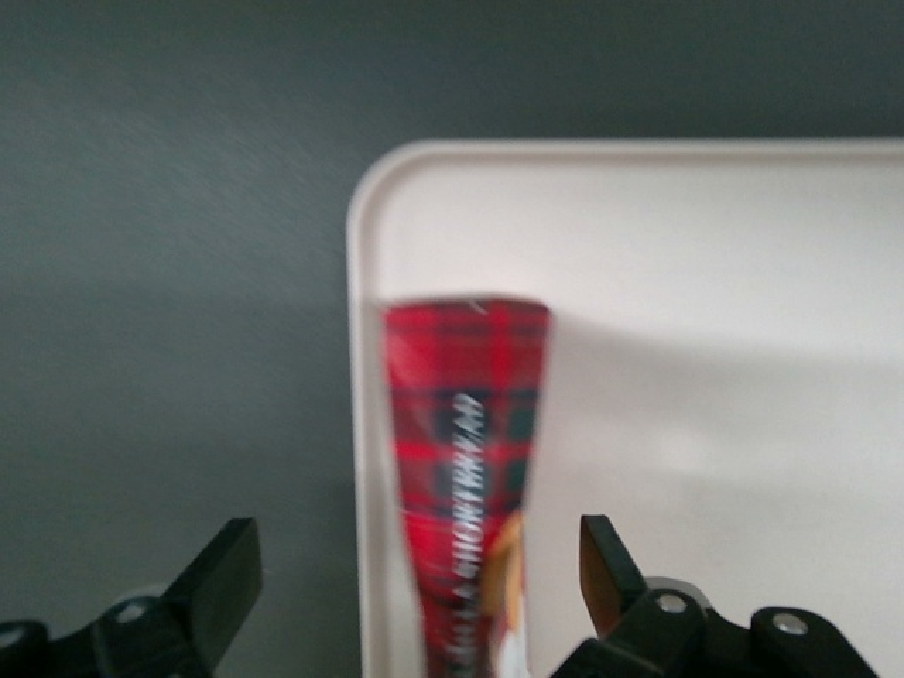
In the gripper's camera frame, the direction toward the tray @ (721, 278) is up.
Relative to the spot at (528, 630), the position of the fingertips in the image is higher.
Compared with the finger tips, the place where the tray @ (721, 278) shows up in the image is higher.
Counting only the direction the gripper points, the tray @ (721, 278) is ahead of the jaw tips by 7 cm.
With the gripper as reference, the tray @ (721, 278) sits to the right.
